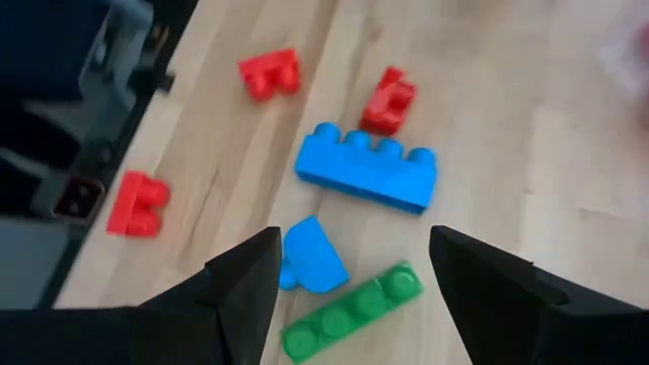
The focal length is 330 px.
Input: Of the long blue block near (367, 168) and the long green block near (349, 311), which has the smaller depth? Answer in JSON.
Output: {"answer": "long green block"}
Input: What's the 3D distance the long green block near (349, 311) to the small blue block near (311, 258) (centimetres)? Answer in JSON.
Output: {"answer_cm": 5.4}
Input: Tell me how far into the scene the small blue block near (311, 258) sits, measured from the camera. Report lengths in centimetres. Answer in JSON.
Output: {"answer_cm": 28.2}
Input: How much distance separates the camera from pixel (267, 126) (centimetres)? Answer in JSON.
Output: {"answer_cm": 36.4}
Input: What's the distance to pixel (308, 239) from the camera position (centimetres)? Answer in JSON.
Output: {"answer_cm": 28.7}
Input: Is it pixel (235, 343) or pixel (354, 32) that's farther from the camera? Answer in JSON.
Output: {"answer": "pixel (354, 32)"}
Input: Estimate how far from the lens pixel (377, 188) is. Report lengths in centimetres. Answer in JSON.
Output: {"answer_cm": 29.5}
